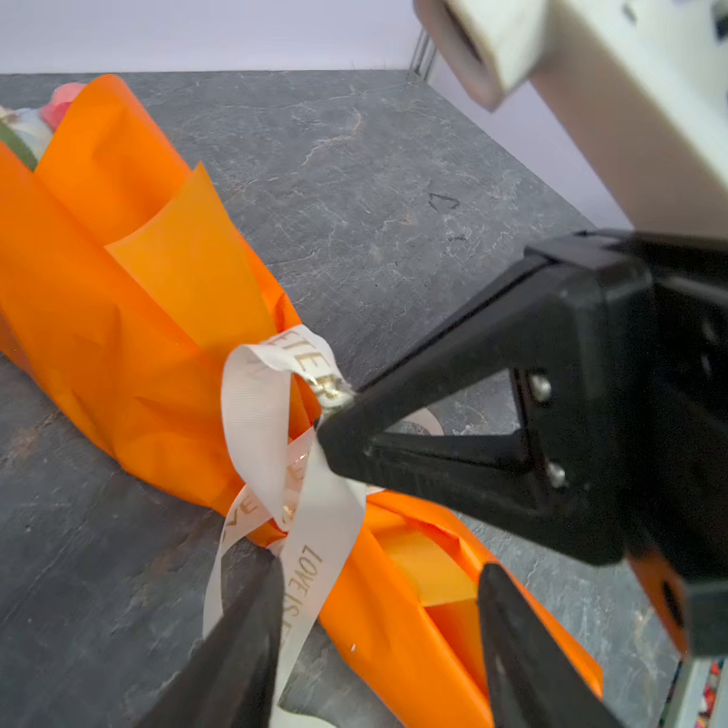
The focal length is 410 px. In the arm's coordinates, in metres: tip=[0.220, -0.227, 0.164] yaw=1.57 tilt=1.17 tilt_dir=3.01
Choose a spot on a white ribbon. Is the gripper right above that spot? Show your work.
White ribbon: pixel (317, 526)
Where the gripper would land: (278, 665)
Gap right in the image ≈ -0.006 m, ignoring height (the point only appears right of the landing spot because of the viewpoint)
Gap up in the image ≈ 0.026 m
Image right, in the arm's axes = (cos(yaw), sin(yaw)) = (cos(1.57), sin(1.57)) = (0.001, 1.000)
Image up, in the arm's axes = (-sin(yaw), cos(yaw)) = (-1.000, 0.001)
Move = gap right * image right + gap up * image up = -0.006 * (0.001, 1.000) + 0.026 * (-1.000, 0.001) = (-0.026, -0.006) m
Target = tip + move = (0.220, -0.227) + (-0.026, -0.006) = (0.194, -0.233) m
Distance to move = sqrt((-0.026)^2 + (-0.006)^2) = 0.027 m
Lined up (within 0.02 m)? 0.027 >= 0.02, so no
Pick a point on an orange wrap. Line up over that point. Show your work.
Orange wrap: pixel (94, 261)
Where the gripper would land: (278, 665)
Gap right in the image ≈ -0.122 m
Gap up in the image ≈ 0.148 m
Image right, in the arm's axes = (cos(yaw), sin(yaw)) = (cos(1.57), sin(1.57)) = (0.001, 1.000)
Image up, in the arm's axes = (-sin(yaw), cos(yaw)) = (-1.000, 0.001)
Move = gap right * image right + gap up * image up = -0.122 * (0.001, 1.000) + 0.148 * (-1.000, 0.001) = (-0.148, -0.122) m
Target = tip + move = (0.220, -0.227) + (-0.148, -0.122) = (0.072, -0.349) m
Distance to move = sqrt((-0.148)^2 + (-0.122)^2) = 0.192 m
Lined up to begin with (within 0.02 m)? 0.192 >= 0.02, so no
